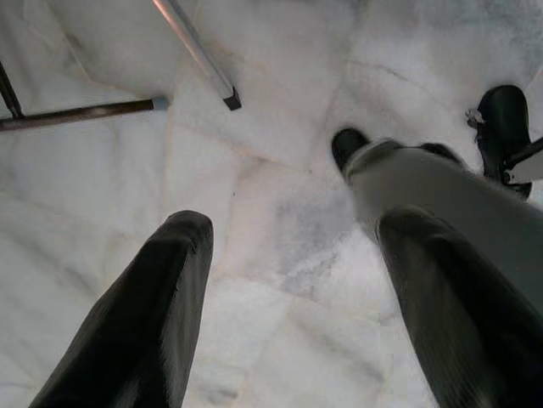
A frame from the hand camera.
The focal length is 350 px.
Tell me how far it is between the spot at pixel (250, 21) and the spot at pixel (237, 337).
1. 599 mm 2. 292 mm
1
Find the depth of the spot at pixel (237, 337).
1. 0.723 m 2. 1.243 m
1
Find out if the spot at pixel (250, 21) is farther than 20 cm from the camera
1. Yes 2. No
1
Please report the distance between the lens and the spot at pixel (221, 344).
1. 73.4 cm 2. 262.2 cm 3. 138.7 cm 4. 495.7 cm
1
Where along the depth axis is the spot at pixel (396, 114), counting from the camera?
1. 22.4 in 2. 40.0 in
1
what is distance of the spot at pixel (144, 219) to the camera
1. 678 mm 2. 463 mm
1
